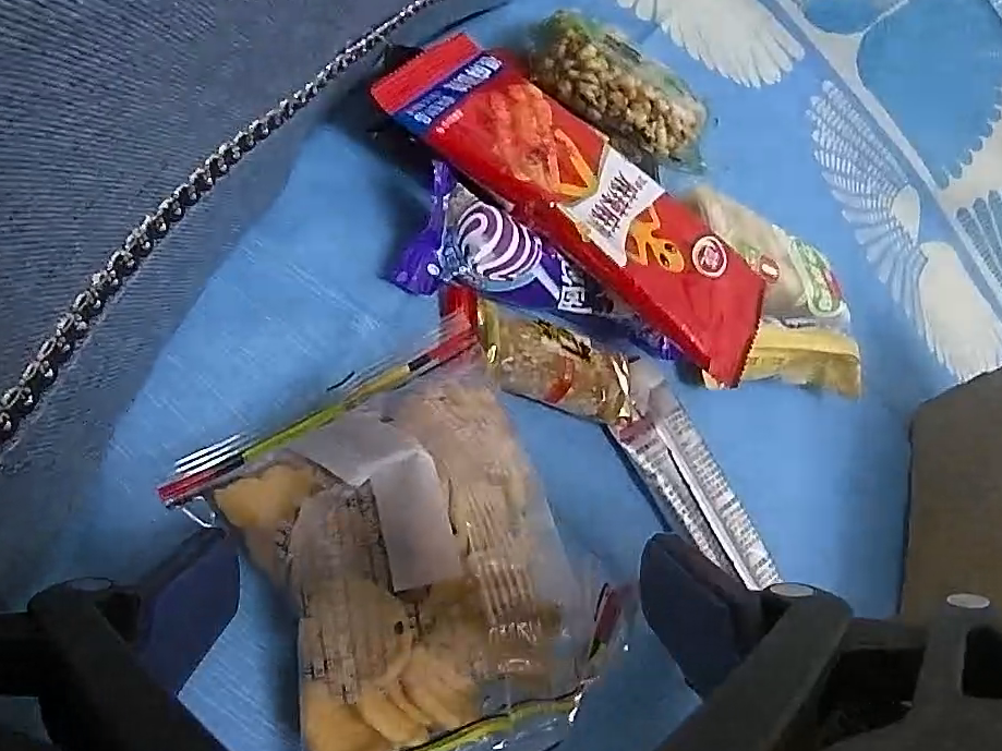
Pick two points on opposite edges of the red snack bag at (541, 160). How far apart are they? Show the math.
Actual span: about 14.0 cm
Edge pixels: (415, 57), (754, 334)
Apparent span = sqrt((754 - 415)^2 + (334 - 57)^2) = 438 px
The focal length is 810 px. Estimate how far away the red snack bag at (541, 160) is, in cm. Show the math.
Depth = focal length * actual span / apparent span = 810 * 14.0 / 438 = 25.9 cm
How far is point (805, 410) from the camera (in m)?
0.34
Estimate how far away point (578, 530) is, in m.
0.22
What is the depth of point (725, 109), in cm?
45.0
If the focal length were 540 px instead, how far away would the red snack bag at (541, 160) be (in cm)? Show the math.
Depth = focal length * actual span / apparent span = 540 * 14.0 / 438 = 17.3 cm
